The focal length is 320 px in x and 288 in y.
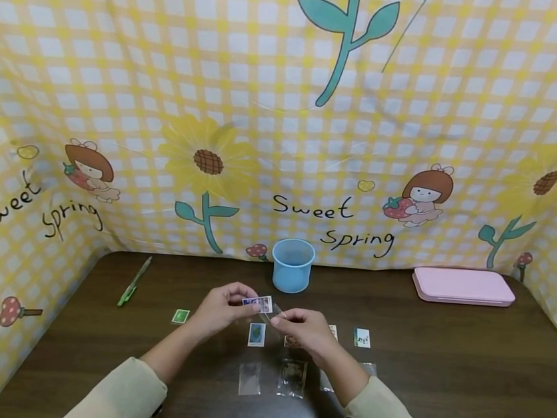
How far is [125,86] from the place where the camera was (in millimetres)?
523

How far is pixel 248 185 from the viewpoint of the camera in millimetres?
602

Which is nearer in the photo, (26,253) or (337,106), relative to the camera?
(337,106)

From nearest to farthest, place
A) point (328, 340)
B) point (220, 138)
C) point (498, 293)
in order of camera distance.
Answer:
1. point (328, 340)
2. point (220, 138)
3. point (498, 293)

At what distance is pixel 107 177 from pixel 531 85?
71.6 centimetres

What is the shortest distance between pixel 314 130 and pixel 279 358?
44.8 centimetres

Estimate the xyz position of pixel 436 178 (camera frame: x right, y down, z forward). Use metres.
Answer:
(0.292, -0.063, 0.587)

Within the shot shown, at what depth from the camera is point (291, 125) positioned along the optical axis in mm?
510

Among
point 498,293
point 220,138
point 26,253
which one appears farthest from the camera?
point 498,293

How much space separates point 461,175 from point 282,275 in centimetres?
42.7

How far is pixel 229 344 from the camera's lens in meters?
0.608

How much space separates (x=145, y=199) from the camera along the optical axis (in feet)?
2.112

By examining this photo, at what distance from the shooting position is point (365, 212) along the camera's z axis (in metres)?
0.644

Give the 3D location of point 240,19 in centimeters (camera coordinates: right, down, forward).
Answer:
(-4.9, -27.1, 41.5)

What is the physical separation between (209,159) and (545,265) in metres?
0.764

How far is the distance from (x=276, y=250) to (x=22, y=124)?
0.540 meters

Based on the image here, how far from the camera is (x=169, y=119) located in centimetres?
54.5

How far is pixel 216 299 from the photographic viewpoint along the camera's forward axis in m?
0.510

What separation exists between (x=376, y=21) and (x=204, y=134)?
31.5 centimetres

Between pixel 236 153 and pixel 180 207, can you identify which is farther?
pixel 180 207

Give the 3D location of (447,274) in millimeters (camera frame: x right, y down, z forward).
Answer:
(391, 167, 737)

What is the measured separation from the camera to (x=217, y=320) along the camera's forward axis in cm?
49.0

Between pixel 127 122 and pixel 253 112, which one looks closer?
pixel 253 112
